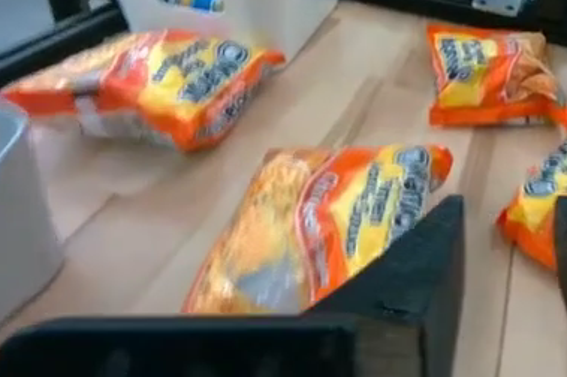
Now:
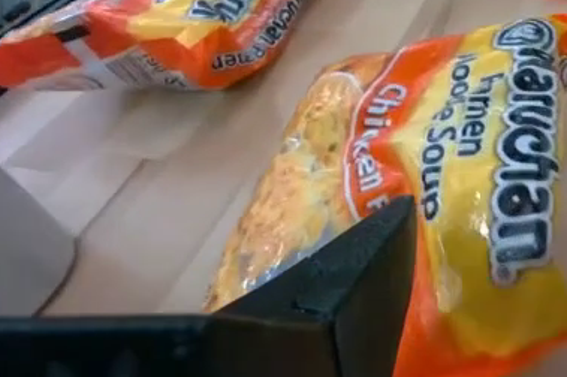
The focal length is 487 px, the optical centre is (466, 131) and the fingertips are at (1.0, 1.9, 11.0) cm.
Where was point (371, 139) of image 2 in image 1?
[315, 206]
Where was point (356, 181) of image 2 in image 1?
[304, 230]
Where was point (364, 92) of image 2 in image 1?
[311, 175]
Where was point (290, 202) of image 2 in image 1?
[261, 238]
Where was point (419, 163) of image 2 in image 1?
[346, 224]
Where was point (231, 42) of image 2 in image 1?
[205, 119]
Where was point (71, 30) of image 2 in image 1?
[87, 92]
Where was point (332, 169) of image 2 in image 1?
[288, 221]
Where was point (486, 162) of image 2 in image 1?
[384, 228]
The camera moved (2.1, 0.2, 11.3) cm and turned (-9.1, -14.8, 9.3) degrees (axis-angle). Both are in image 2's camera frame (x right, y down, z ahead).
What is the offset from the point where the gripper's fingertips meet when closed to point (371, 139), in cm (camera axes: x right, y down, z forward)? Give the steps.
In image 1: (315, 206)
Lens distortion: small
Corrected for the turn = (315, 206) rotated by (9.1, 14.8, -9.3) degrees = (453, 139)
Parallax in x = 453 - 371 = 82 px
Pixels from centre = 453 - 466 = -13 px
Depth = (focal length * move right - pixels from centre * move ahead) / parallax = (487 * 2.1 - (-13) * 11.3) / 82 = (1022.7 - (-146.9)) / 82 = 1169.6 / 82 = 14.3 cm
Right of the camera = (x - centre x) * depth / focal length = (371 - 466) * 14.3 / 487 = -2.8 cm
Down from the camera = (y - centre y) * depth / focal length = (139 - 131) * 14.3 / 487 = 0.2 cm
From the fingertips = (right, down, depth) - fingertips = (-2.8, 0.2, 14.3) - (1.0, 1.9, 11.0) = (-3.8, -1.7, 3.3) cm
Between the fingers? no
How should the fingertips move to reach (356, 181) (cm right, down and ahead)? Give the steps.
In image 1: (304, 230)
Lens distortion: small
Corrected for the turn = (304, 230) rotated by (9.1, 14.8, -9.3) degrees = (448, 162)
Parallax in x = 448 - 356 = 92 px
Pixels from centre = 448 - 466 = -18 px
Depth = (focal length * move right - pixels from centre * move ahead) / parallax = (487 * 2.1 - (-18) * 11.3) / 92 = (1022.7 - (-203.4)) / 92 = 1226.1 / 92 = 13.3 cm
Right of the camera = (x - centre x) * depth / focal length = (356 - 466) * 13.3 / 487 = -3.0 cm
Down from the camera = (y - centre y) * depth / focal length = (181 - 131) * 13.3 / 487 = 1.4 cm
From the fingertips = (right, down, depth) - fingertips = (-3.0, 1.4, 13.3) - (1.0, 1.9, 11.0) = (-4.0, -0.5, 2.3) cm
Between the fingers? no
